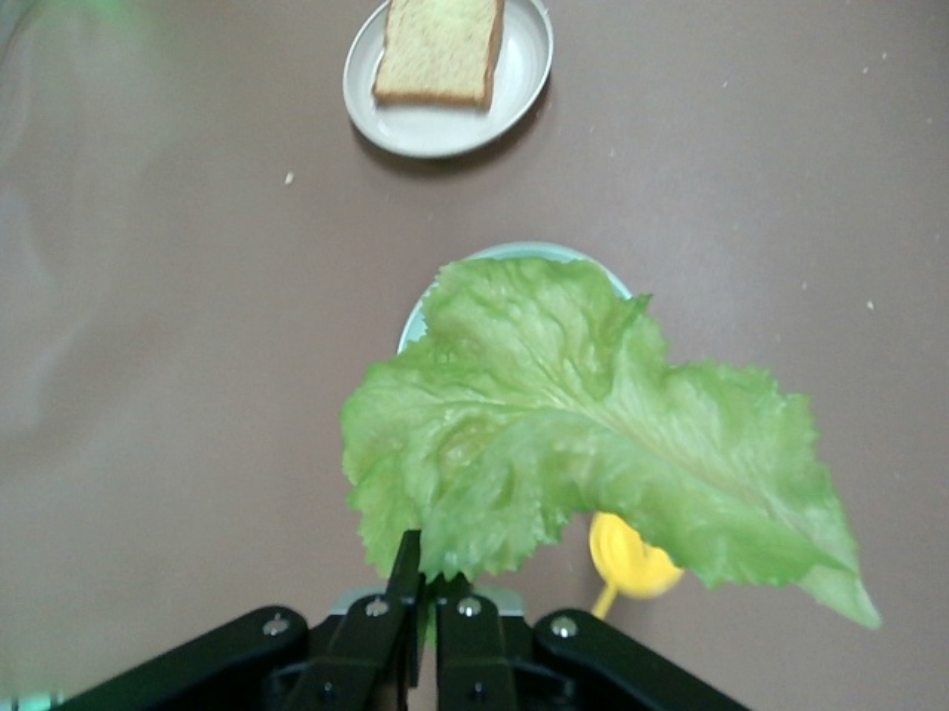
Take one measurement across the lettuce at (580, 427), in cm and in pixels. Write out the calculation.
Real size ≈ 13.1 cm
Endpoints: (346, 402), (814, 453)
Apparent size = √((814 - 346)² + (453 - 402)²) = 471 px
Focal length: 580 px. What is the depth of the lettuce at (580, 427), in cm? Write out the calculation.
Depth = focal length · real size / apparent size = 580 · 13.1 / 471 = 16.1 cm
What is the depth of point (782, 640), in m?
0.382
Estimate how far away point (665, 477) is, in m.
0.147
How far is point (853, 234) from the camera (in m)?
0.437
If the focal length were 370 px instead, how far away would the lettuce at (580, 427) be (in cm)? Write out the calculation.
Depth = focal length · real size / apparent size = 370 · 13.1 / 471 = 10.3 cm
